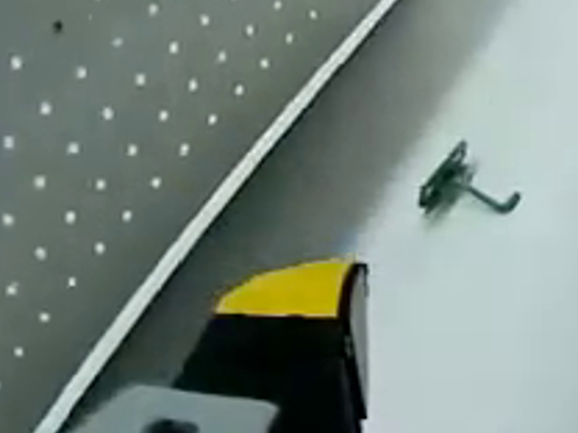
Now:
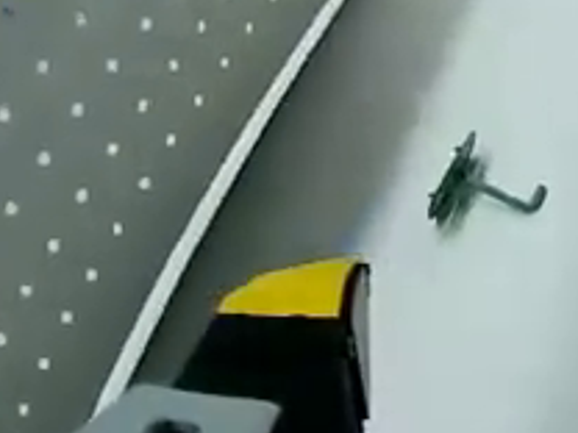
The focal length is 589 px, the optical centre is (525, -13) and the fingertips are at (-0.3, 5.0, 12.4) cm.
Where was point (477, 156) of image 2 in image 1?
[467, 163]
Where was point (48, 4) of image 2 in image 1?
[91, 23]
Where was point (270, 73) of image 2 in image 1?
[296, 87]
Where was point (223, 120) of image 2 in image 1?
[234, 137]
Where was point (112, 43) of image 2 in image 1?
[143, 60]
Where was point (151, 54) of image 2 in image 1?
[176, 73]
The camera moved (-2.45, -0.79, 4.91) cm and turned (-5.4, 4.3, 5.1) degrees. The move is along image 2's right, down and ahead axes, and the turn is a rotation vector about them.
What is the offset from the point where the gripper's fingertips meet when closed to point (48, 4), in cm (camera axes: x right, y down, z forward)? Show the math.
Same point in image 1: (91, 23)
Lens distortion: too large to triangulate
Depth: about 16.6 cm
Right of the camera: about -17.8 cm
Down from the camera: about 0.6 cm
Offset = (right, down, depth) - fingertips = (-17.8, 0.6, 16.6) - (-0.3, 5.0, 12.4) = (-17.5, -4.4, 4.2) cm
Would closing now pinch that exact spot? no
